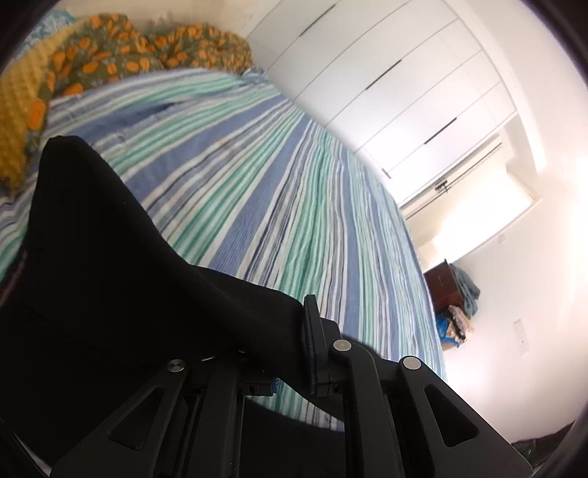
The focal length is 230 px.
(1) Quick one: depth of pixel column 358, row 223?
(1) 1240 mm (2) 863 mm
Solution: (2) 863 mm
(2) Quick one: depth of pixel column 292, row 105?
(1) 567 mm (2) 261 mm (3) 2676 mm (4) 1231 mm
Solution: (4) 1231 mm
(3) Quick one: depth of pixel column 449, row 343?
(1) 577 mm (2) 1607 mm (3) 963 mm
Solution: (2) 1607 mm
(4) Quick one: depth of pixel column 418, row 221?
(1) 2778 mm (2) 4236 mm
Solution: (1) 2778 mm
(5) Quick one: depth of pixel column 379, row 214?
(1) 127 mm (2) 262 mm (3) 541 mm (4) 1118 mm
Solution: (4) 1118 mm
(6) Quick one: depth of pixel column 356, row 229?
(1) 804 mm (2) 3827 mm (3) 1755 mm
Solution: (1) 804 mm
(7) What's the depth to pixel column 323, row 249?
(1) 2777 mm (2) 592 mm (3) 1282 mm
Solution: (2) 592 mm
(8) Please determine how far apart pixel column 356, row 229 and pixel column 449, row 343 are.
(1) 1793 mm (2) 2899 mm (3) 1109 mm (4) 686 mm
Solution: (1) 1793 mm
